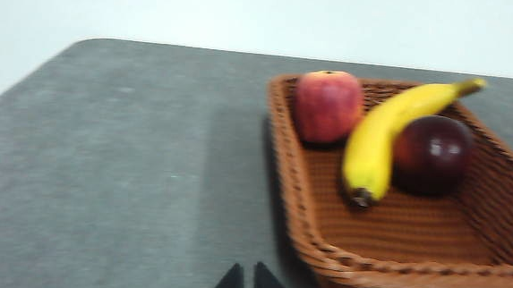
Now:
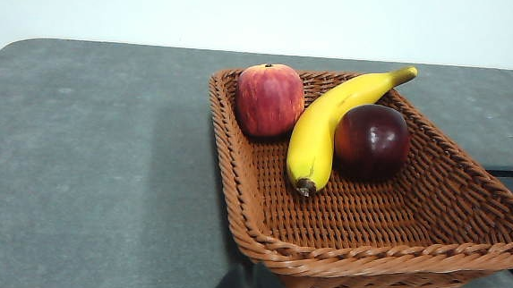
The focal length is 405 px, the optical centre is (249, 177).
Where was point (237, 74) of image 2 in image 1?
[297, 80]
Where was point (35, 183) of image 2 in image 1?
[98, 178]
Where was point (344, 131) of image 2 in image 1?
[404, 142]
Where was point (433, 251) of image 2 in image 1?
[501, 272]
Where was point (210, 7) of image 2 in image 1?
[267, 12]
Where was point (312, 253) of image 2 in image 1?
[374, 265]
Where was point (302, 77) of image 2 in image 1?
[360, 85]
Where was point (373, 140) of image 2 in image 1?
[435, 153]
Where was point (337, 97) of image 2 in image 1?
[397, 107]
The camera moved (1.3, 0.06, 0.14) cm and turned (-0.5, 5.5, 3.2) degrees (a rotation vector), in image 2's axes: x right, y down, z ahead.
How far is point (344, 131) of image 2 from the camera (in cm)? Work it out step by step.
Match in image 1: (404, 142)
Lens distortion: small
Without the rotation = (404, 142) rotated by (0.5, -5.5, -3.2) degrees = (359, 132)
Parallax in x = 359 - 344 = 15 px
Pixels from centre = 359 - 249 = 110 px
Depth = (focal length * move right - pixels from centre * move ahead) / parallax = (405 * 1.3 - 110 * 0.14) / 15 = (526.5 - 15.4) / 15 = 511.1 / 15 = 34.1 cm
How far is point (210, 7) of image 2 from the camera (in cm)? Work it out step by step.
Match in image 1: (267, 12)
Lens distortion: small
Without the rotation = (267, 12) rotated by (0.5, -5.5, -3.2) degrees = (219, 8)
Parallax in x = 219 - 210 = 9 px, too small to triangulate
Depth ≈ 66.6 cm
